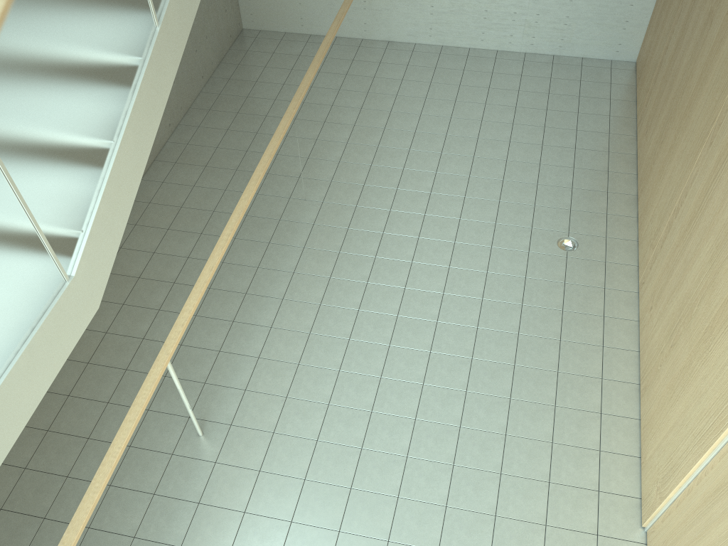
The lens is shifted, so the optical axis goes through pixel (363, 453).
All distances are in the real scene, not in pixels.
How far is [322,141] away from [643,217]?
320cm

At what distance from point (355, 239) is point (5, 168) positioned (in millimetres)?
3414

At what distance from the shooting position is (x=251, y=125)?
20.9 feet

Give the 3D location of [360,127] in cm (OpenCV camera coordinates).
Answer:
(-4, -340, 629)

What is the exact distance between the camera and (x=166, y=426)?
4369 mm

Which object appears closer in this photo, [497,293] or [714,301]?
[714,301]

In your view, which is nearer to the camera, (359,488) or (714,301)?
(714,301)

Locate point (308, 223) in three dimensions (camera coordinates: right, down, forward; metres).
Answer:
(-0.50, -2.10, 5.51)

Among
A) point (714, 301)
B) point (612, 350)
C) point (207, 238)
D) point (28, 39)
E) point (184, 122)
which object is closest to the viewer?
point (28, 39)

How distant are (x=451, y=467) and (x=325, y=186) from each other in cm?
328

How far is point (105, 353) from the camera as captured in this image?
475 centimetres

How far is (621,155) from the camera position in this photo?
19.5ft

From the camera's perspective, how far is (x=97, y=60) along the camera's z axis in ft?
8.99

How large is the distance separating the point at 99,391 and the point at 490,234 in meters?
3.55

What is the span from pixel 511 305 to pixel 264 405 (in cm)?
217

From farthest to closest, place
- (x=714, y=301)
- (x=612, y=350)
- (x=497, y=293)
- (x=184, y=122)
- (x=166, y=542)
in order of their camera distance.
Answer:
(x=184, y=122) > (x=497, y=293) > (x=612, y=350) > (x=166, y=542) > (x=714, y=301)

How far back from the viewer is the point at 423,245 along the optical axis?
5314mm

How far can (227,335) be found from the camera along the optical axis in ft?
15.8

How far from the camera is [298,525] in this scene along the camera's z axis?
3.93 meters

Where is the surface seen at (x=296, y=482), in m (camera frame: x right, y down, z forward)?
(-0.46, 0.19, 4.10)

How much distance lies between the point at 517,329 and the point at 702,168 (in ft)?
5.15

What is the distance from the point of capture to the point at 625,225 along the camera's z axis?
5388 millimetres

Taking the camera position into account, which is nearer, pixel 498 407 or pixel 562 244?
pixel 498 407
